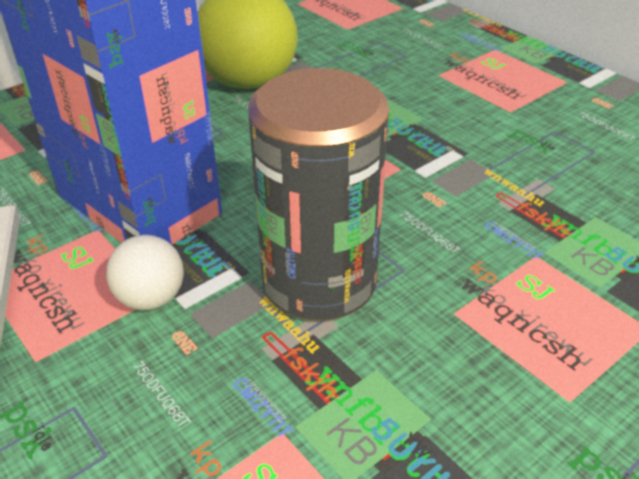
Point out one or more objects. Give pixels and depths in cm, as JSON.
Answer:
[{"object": "ball", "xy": [145, 272], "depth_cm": 36.7}]

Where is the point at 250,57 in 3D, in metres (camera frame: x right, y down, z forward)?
(-0.052, -0.137, 0.531)

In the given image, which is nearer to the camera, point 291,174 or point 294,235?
point 291,174

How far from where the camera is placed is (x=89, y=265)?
1.381ft

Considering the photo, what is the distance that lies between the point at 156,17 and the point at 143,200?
0.336 feet

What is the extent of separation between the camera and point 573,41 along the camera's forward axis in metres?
0.725

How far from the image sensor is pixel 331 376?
14.13 inches

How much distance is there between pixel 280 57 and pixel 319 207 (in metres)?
0.249

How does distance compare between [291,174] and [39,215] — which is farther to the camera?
[39,215]

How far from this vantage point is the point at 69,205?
465mm

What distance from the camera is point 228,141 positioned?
0.521 meters

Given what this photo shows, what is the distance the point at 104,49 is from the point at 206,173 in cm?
11.1

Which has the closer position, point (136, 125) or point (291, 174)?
point (291, 174)

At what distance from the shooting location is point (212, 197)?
1.450 feet

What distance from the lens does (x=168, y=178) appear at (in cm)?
40.6

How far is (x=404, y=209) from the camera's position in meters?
0.460

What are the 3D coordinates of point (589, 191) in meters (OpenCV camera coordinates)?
(0.182, -0.033, 0.474)

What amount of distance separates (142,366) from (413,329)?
14.5cm
